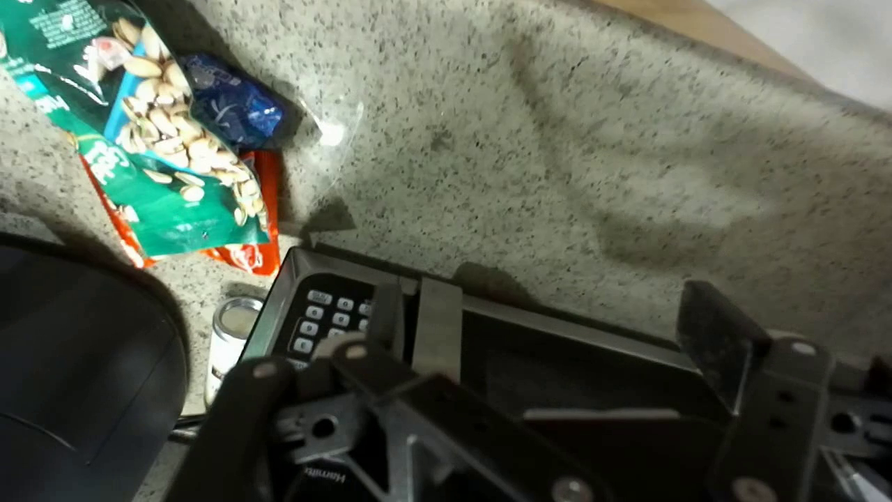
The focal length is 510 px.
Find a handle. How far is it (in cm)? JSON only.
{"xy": [438, 328], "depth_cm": 33.5}
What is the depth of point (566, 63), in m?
0.334
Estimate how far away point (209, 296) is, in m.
0.485
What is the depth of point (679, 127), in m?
0.358
